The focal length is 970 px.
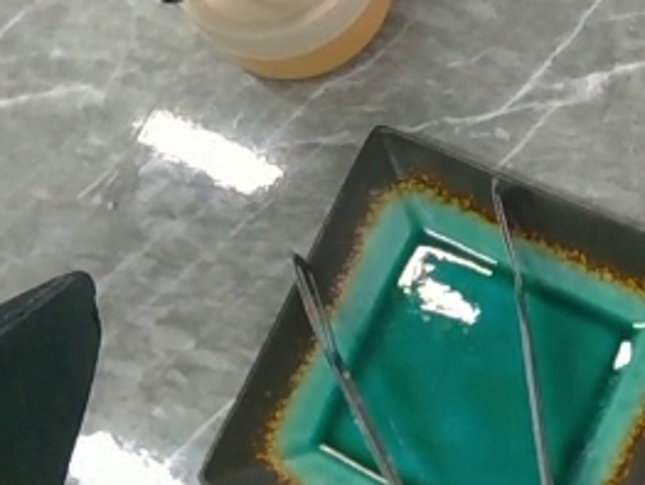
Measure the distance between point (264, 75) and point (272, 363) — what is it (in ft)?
0.540

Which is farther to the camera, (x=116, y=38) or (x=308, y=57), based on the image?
(x=116, y=38)

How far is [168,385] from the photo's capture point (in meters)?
0.542

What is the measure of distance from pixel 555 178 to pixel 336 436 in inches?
6.88

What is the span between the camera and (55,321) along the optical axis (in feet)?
0.452

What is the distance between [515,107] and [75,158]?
0.265 m

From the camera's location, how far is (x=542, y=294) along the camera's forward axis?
0.479m

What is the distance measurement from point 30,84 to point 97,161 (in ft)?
0.244

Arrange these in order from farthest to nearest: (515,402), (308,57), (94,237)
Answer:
(94,237) → (308,57) → (515,402)

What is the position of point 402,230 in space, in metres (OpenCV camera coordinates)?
(0.042, -0.007, 0.507)

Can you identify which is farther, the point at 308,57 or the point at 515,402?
the point at 308,57

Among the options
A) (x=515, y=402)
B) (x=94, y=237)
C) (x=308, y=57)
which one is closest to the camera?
(x=515, y=402)

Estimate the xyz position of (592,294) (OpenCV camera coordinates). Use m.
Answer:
(0.133, 0.025, 0.470)

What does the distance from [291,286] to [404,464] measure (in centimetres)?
10.6

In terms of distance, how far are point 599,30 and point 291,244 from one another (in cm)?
20.6

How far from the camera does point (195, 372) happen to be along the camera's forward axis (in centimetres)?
53.9

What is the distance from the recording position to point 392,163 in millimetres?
509

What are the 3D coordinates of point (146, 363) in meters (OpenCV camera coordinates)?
(-0.096, 0.066, 0.549)

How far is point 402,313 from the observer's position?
0.500m

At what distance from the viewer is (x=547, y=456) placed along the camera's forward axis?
461 mm

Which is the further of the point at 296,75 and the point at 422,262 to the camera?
the point at 296,75

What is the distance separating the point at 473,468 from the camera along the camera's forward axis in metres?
0.473

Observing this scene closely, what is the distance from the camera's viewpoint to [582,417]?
461 mm
